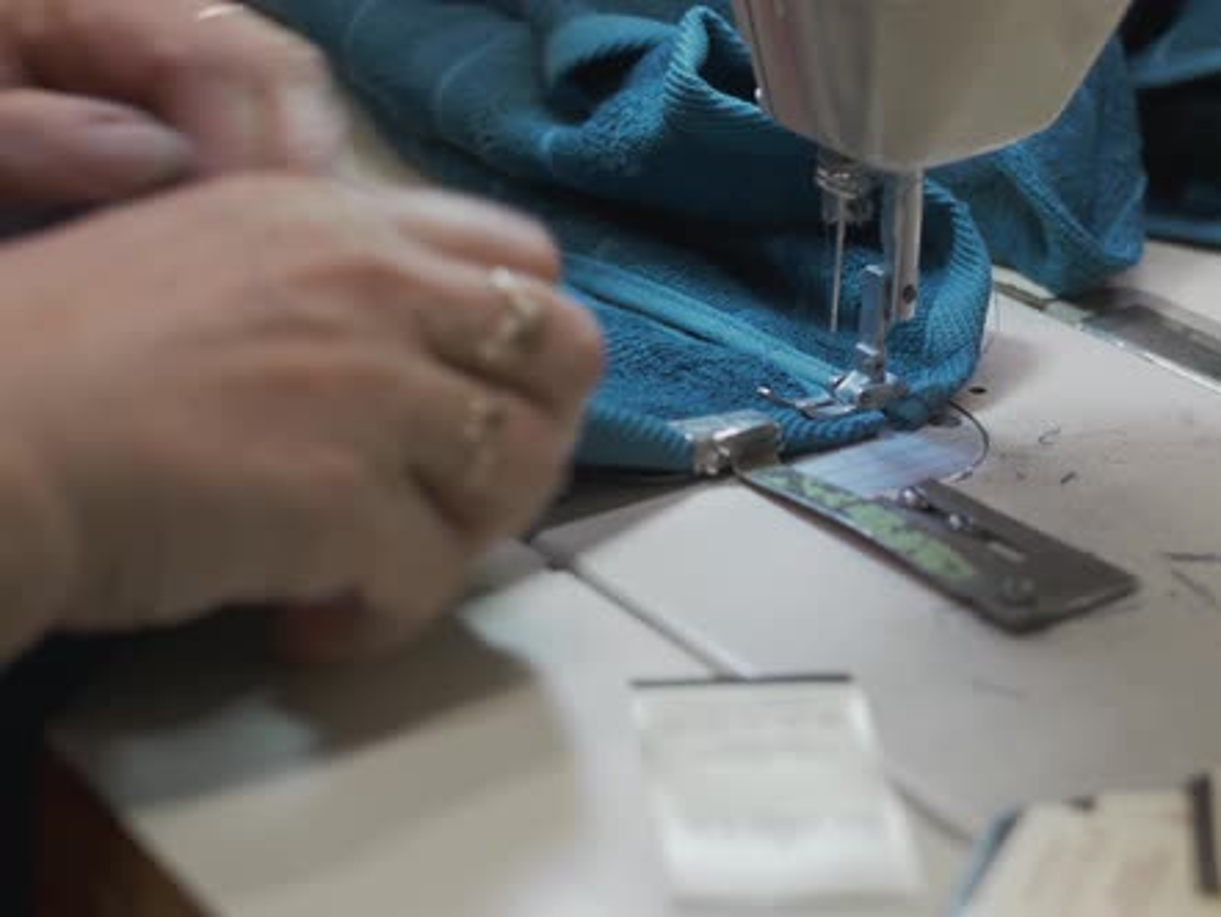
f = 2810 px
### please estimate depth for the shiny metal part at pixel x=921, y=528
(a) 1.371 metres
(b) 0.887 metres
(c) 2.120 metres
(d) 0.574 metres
d

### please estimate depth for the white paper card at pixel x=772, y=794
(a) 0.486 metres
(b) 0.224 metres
a

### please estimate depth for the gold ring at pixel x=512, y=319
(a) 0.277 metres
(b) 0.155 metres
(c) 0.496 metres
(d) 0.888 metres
c

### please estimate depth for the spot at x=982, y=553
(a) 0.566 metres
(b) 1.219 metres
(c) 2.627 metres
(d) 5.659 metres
a

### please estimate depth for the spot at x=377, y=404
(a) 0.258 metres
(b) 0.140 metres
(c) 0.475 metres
c

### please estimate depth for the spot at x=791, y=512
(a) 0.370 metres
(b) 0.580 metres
b

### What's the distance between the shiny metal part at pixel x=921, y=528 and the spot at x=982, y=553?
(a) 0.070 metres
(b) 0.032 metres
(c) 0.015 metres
c

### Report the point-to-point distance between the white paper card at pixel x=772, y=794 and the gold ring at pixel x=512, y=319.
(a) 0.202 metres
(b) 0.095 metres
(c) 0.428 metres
b

